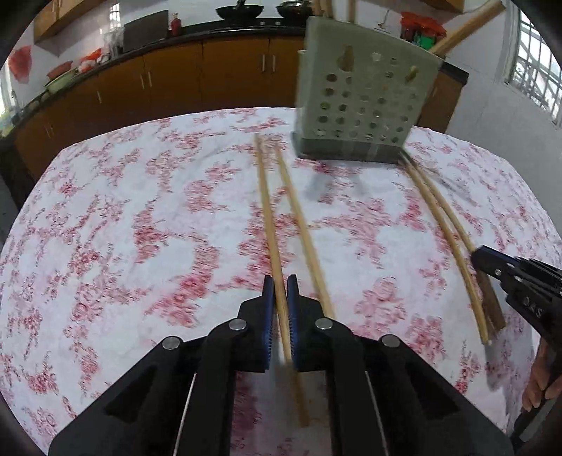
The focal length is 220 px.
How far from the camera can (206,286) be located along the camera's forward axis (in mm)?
130

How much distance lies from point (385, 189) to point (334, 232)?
3.39 inches

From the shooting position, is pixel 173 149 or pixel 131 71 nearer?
pixel 173 149

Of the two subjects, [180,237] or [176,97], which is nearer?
[180,237]

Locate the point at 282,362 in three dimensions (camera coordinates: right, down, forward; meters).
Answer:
(0.001, 0.075, 0.104)

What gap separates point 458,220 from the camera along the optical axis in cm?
18.0

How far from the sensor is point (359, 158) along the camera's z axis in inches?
8.83

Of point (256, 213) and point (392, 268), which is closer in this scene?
point (392, 268)

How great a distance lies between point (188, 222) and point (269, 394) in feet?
0.440

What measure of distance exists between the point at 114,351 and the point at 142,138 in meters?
0.272

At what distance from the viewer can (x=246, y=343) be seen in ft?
0.231

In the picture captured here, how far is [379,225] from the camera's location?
169mm

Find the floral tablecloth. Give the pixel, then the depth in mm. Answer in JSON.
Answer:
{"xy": [141, 210], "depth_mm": 164}

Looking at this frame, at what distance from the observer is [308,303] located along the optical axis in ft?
0.310

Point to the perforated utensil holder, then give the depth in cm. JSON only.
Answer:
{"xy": [365, 102], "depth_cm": 16.8}

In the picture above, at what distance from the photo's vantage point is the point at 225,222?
16.2 centimetres

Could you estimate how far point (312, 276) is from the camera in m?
0.138

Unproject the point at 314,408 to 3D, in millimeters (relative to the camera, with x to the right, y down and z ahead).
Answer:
(19, 99, 87)

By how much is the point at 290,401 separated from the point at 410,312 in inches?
3.83
